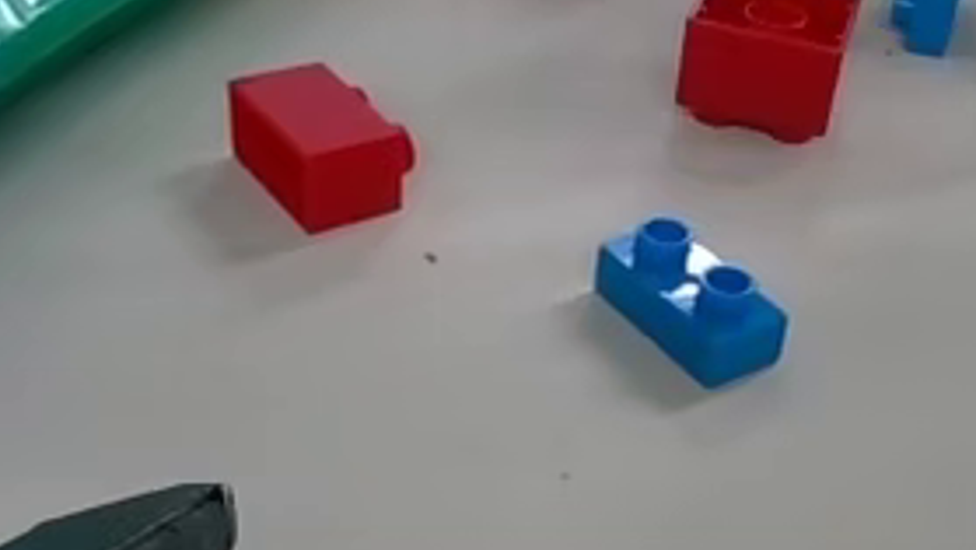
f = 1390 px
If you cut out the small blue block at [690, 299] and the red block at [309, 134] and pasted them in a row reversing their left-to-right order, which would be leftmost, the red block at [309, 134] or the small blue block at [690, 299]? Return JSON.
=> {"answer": "the small blue block"}
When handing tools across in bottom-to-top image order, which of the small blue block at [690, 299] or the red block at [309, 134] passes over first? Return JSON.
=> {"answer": "the small blue block"}
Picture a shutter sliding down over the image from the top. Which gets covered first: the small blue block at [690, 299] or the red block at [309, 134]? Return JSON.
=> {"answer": "the red block"}
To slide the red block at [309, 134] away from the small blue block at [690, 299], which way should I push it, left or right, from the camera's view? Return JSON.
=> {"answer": "left"}
